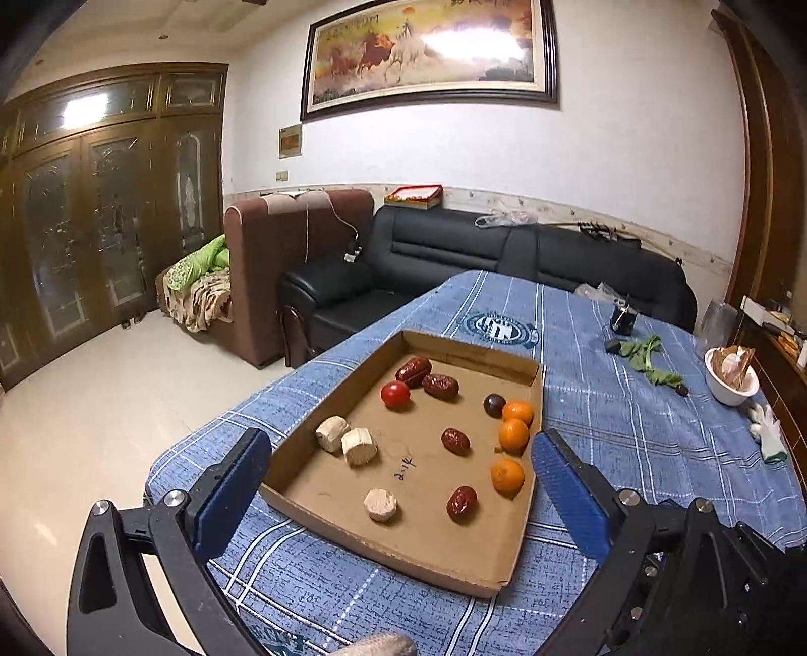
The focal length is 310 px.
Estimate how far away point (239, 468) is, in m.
0.08
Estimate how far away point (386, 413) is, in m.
0.34
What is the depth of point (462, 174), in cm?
163.0
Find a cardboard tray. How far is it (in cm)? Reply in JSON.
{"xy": [312, 486], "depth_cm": 24.8}
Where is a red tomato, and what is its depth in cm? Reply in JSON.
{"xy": [393, 392], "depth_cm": 33.9}
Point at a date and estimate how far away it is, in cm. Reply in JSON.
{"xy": [438, 386], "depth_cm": 36.1}
